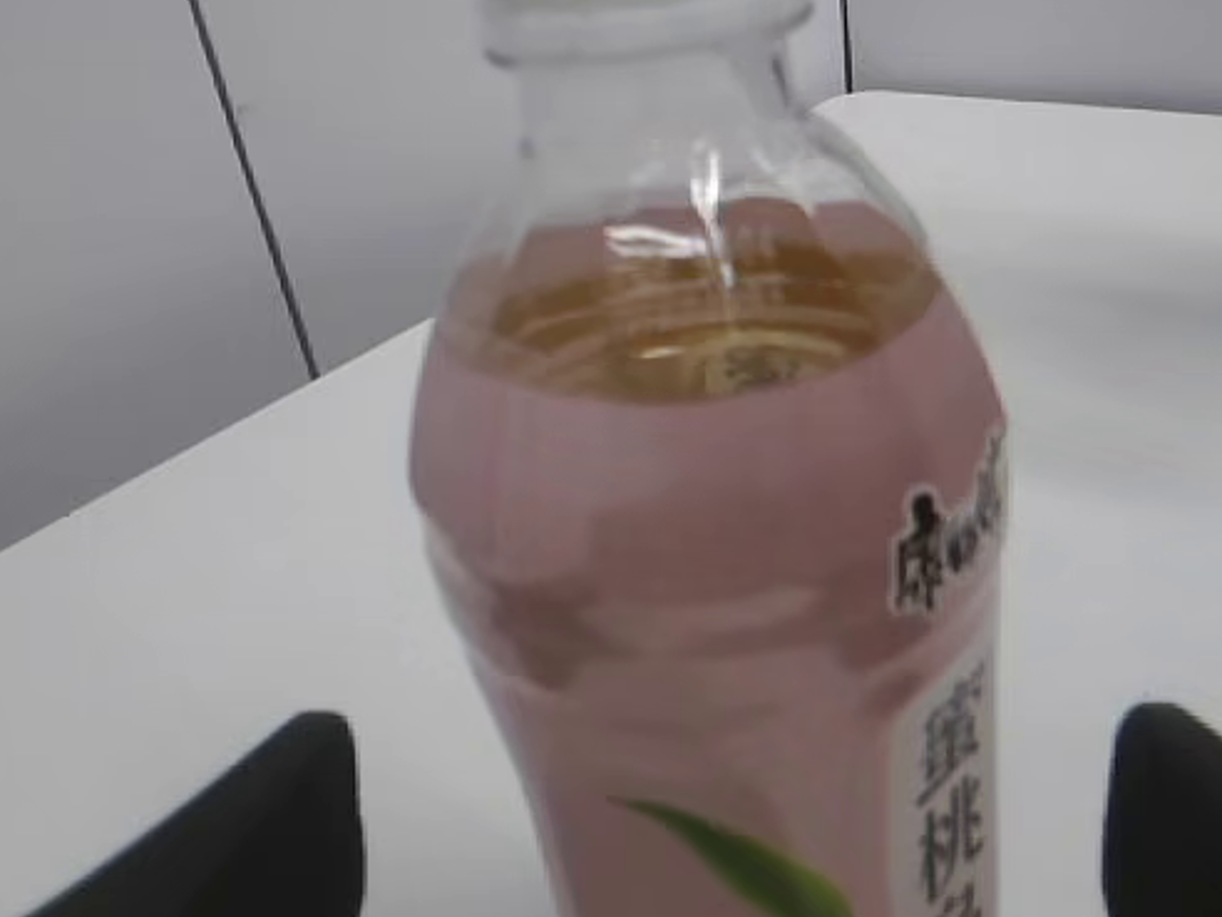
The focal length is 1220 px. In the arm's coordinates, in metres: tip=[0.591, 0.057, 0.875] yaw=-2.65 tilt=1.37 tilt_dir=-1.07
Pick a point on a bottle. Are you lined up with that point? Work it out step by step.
Bottle: at (706, 627)
Spot straight below the gripper: (732, 795)
Offset right in the image: about -0.002 m
Offset up in the image: about -0.001 m
Image right, in the arm's axes = (cos(yaw), sin(yaw)) = (cos(-2.65), sin(-2.65)) = (-0.882, -0.472)
Image up, in the arm's axes = (-sin(yaw), cos(yaw)) = (0.472, -0.882)
Move = offset right * image right + offset up * image up = -0.002 * (-0.882, -0.472) + (-0.001) * (0.472, -0.882) = (0.001, 0.002) m
Target = tip + move = (0.591, 0.057) + (0.001, 0.002) = (0.592, 0.059) m
Distance to move = sqrt(0.001^2 + 0.002^2) = 0.002 m
Lined up (within 0.02 m)? 0.002 < 0.02, so yes
